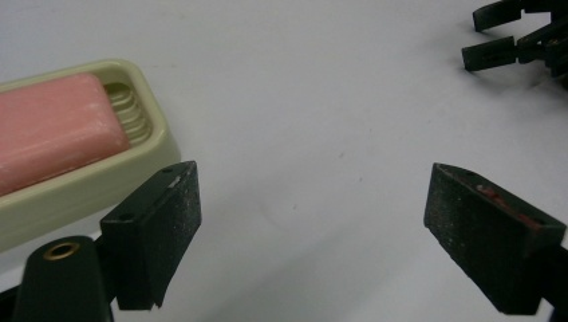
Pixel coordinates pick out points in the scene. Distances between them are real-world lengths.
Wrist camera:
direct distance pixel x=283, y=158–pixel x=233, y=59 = 4.2 inches
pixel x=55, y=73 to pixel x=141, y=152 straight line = 3.3 inches
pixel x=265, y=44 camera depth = 10.5 inches
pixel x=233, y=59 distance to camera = 9.9 inches
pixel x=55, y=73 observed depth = 7.0 inches
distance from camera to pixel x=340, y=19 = 12.1 inches
